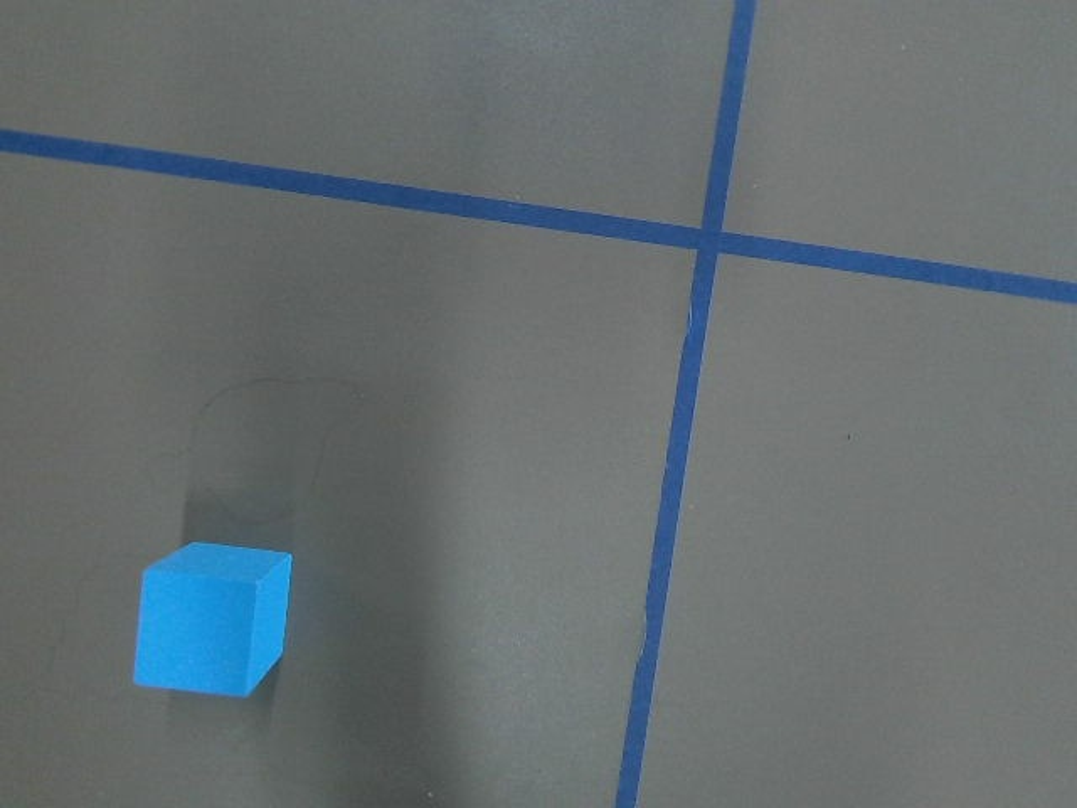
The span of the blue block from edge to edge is 6 centimetres.
